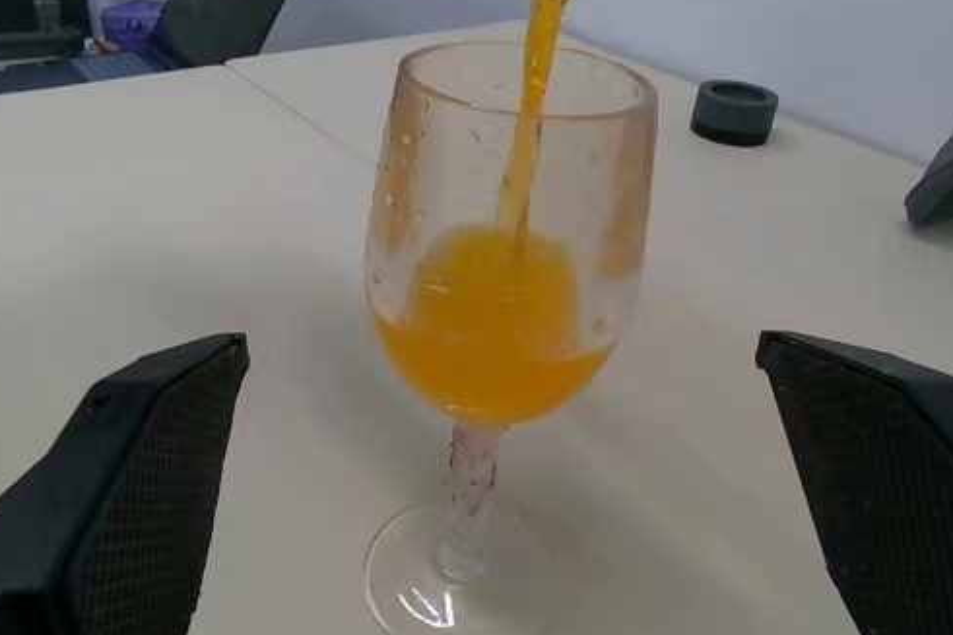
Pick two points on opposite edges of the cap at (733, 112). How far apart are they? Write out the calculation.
Physical span ≈ 6.0 cm
Edges: (696, 105), (772, 121)
Apparent span = √((772 - 696)² + (121 - 105)²) = 78 px
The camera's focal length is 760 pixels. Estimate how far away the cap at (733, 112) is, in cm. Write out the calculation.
Distance from the camera = focal length × physical span / apparent span = 760 × 6.0 / 78 = 58.5 cm
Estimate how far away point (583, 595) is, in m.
0.257
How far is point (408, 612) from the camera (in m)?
0.247
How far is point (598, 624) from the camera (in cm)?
24.8
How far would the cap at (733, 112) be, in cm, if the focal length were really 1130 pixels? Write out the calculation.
Distance from the camera = focal length × physical span / apparent span = 1130 × 6.0 / 78 = 86.9 cm
